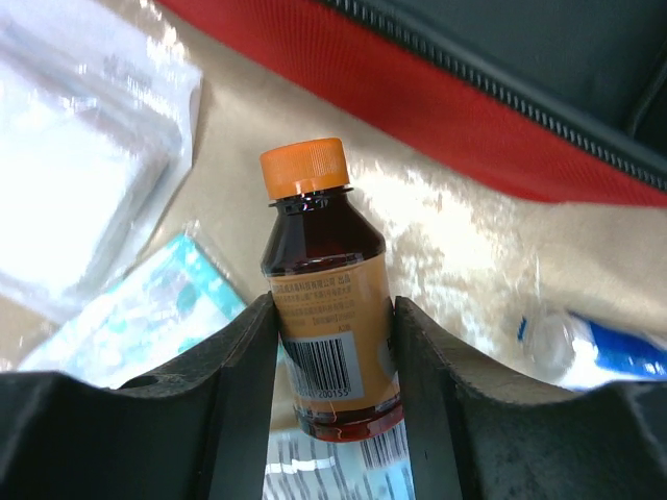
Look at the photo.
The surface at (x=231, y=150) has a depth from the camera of 15.7 cm.
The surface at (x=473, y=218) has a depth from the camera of 17.2 cm.
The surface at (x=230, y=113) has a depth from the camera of 15.5 cm.
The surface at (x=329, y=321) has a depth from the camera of 12.3 cm.
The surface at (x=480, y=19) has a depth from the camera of 15.5 cm.
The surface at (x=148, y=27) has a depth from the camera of 14.5 cm.
